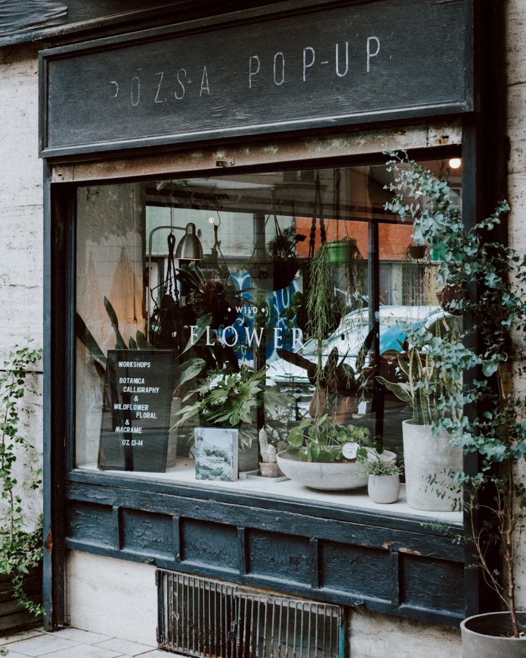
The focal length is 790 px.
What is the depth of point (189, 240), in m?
4.699
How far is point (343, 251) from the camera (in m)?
4.133
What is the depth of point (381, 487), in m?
3.846
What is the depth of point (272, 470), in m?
4.312
